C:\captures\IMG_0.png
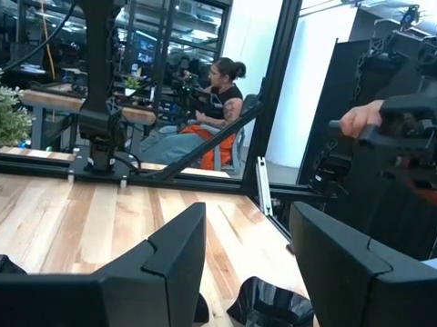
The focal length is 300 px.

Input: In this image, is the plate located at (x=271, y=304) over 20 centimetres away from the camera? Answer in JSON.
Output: {"answer": true}
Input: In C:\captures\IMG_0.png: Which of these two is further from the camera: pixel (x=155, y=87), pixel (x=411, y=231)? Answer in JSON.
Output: {"answer": "pixel (x=155, y=87)"}
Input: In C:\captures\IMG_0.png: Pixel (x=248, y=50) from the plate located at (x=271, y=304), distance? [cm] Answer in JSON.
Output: {"answer_cm": 397}
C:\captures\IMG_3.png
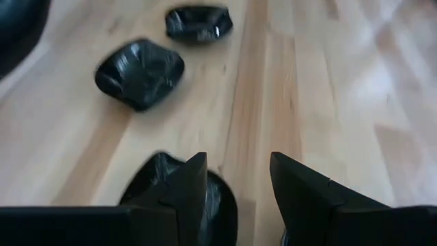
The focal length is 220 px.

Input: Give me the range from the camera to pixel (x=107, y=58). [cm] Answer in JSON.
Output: {"answer_cm": 23}
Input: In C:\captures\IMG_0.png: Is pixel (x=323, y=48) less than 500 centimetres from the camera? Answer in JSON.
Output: {"answer": true}
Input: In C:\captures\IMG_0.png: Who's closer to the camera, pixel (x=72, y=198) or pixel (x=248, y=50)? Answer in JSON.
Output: {"answer": "pixel (x=72, y=198)"}
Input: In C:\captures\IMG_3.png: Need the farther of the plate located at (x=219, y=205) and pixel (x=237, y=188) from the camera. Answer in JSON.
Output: {"answer": "pixel (x=237, y=188)"}
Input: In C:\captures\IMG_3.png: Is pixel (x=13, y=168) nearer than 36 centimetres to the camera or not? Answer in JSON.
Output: {"answer": true}
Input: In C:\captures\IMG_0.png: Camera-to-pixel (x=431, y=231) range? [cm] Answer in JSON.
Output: {"answer_cm": 187}
